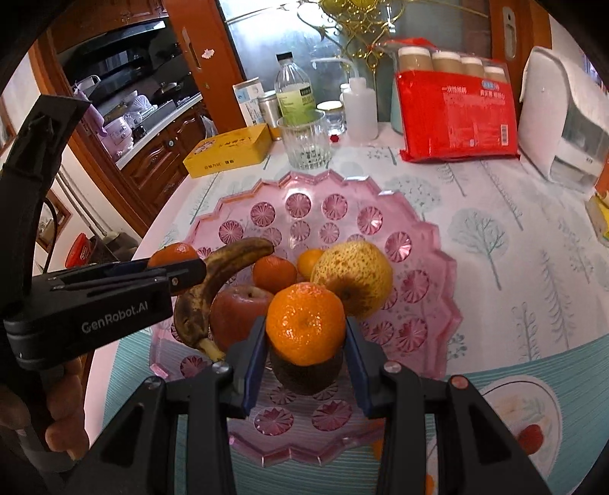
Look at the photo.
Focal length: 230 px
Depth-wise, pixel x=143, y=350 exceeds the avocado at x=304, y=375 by 3.8 inches.
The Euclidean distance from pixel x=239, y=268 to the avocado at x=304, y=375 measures 5.1 inches.
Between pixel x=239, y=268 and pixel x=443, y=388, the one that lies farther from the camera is pixel x=239, y=268.
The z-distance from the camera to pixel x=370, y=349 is 3.6 inches.
